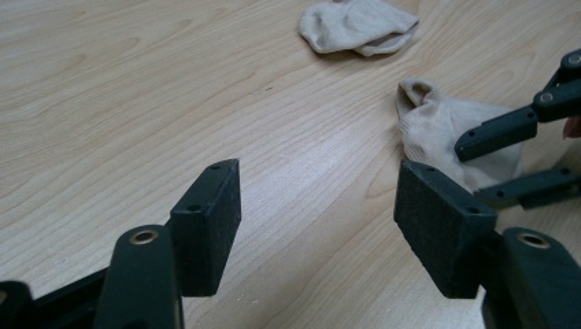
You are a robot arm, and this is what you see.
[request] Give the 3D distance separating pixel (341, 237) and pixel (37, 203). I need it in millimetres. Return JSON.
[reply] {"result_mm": 162}
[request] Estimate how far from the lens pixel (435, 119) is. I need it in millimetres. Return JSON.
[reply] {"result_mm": 194}
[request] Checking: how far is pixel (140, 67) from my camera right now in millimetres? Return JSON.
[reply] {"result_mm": 225}
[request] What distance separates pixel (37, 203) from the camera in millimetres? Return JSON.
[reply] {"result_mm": 156}
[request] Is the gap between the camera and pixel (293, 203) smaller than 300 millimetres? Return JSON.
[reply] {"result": true}
